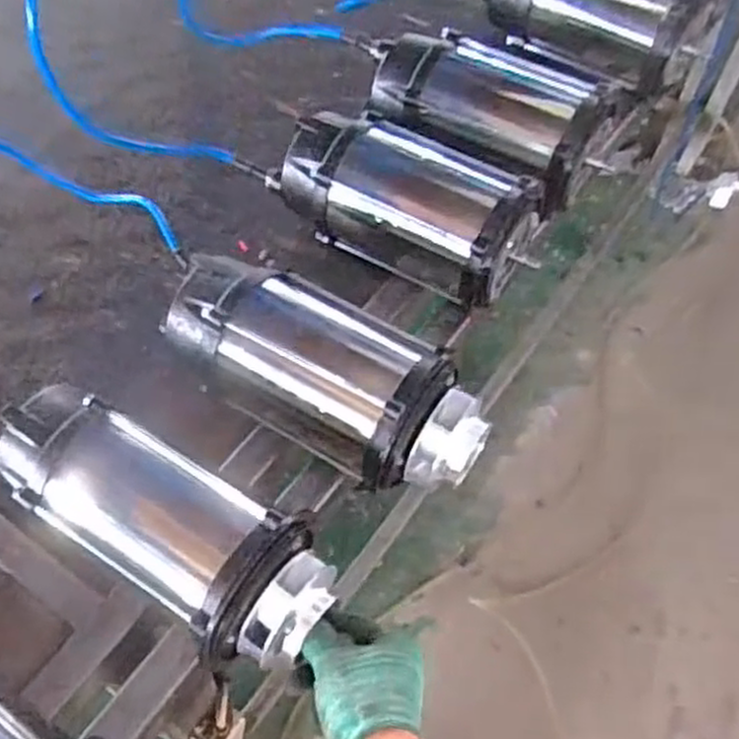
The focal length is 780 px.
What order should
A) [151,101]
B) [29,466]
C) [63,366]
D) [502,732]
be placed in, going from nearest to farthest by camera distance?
[29,466] < [63,366] < [151,101] < [502,732]

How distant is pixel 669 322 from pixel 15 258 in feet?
5.106

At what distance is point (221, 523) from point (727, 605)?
4.066ft

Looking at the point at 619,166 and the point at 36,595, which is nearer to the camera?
the point at 36,595

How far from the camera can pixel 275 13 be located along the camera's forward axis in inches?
47.83

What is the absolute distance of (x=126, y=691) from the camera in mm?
609

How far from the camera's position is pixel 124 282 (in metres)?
0.877

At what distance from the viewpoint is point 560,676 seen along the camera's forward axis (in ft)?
5.324

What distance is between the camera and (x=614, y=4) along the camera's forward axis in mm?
1023

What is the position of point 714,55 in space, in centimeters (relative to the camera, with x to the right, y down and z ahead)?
(84.0, -76.3, 205.3)

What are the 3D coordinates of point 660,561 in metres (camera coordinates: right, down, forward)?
(0.558, 0.373, 1.531)

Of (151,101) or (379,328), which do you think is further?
(151,101)

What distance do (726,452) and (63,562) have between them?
1.533 m

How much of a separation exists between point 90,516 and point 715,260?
1.947m

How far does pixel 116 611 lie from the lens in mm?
646

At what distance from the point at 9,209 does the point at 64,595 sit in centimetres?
52.3

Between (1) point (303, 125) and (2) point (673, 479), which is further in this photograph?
(2) point (673, 479)

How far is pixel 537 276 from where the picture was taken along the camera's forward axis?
2.131 m

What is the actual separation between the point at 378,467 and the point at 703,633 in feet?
3.640

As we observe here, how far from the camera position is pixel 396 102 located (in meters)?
0.926

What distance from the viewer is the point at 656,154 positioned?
2214mm

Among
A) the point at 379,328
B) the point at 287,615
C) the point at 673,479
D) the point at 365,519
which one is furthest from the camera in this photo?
the point at 673,479

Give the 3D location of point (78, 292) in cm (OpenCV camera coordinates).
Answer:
(-33.0, -8.7, 86.8)
